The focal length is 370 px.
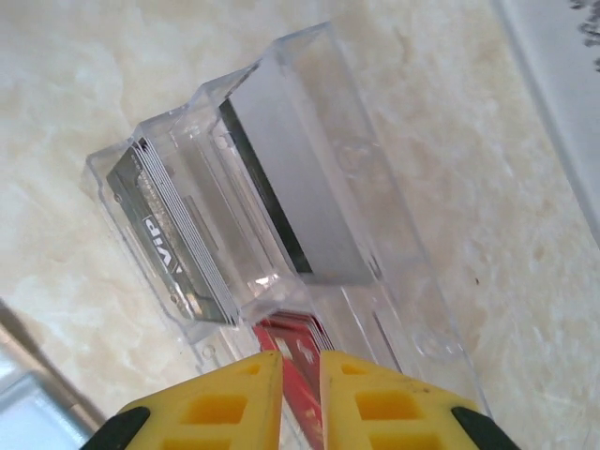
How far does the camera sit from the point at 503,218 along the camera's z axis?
32.2cm

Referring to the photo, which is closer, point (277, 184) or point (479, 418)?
point (479, 418)

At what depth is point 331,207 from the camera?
138 millimetres

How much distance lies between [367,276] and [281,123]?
0.066 metres

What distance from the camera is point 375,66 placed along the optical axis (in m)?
0.267

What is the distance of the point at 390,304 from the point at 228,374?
0.202 meters

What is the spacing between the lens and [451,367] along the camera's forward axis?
0.291 m

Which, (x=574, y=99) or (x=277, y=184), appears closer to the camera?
(x=277, y=184)

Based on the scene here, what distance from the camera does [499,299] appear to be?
1.037 ft

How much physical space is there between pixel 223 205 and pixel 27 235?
0.095m

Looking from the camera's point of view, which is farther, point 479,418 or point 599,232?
point 599,232

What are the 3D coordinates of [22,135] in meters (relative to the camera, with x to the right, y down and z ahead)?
(-0.134, -0.045, 0.177)

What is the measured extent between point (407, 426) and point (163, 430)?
0.039 metres

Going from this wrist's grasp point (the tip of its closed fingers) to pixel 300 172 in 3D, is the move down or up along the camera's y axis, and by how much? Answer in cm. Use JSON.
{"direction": "up", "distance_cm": 5.7}

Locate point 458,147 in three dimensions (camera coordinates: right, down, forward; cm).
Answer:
(13.0, -6.7, 30.1)

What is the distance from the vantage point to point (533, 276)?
337mm

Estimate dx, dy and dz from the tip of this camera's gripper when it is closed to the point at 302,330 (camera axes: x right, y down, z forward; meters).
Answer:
(0.000, 0.008, 0.065)

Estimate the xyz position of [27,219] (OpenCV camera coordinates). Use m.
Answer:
(-0.132, -0.004, 0.176)

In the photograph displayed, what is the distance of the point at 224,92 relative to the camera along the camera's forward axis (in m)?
0.153

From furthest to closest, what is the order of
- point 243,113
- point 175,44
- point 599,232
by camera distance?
point 599,232, point 175,44, point 243,113

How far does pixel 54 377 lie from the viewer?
0.179m

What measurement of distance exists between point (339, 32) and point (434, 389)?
0.250 meters

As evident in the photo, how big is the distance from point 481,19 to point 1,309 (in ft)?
1.308

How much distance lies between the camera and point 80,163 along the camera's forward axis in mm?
187

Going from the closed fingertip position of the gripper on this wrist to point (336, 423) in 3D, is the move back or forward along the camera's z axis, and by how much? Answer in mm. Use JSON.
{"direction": "back", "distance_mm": 32}

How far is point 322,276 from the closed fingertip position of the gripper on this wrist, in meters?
0.073

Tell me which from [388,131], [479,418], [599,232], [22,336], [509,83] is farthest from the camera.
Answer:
[599,232]
